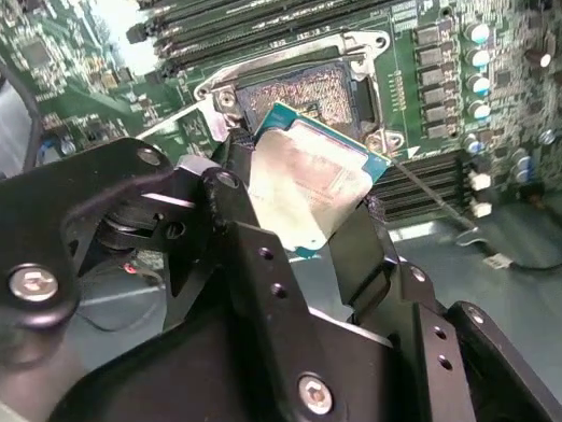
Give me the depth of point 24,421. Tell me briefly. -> Estimated at 2.1 inches.
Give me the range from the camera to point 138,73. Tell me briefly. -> 8.6 inches or so.
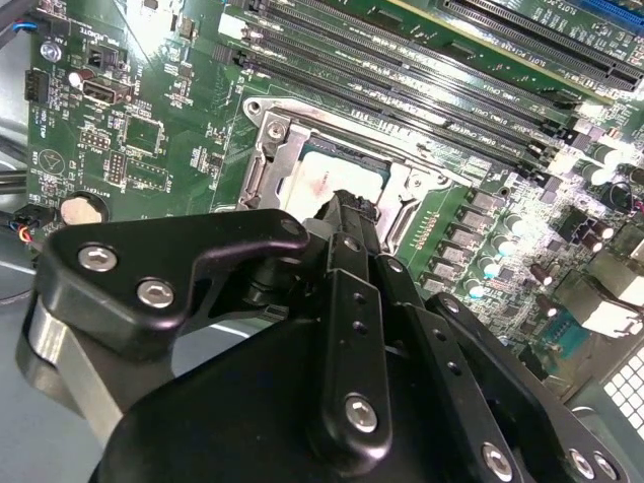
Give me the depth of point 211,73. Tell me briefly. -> Estimated at 6.8 inches.
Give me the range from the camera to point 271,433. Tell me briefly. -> 2.4 inches or so.
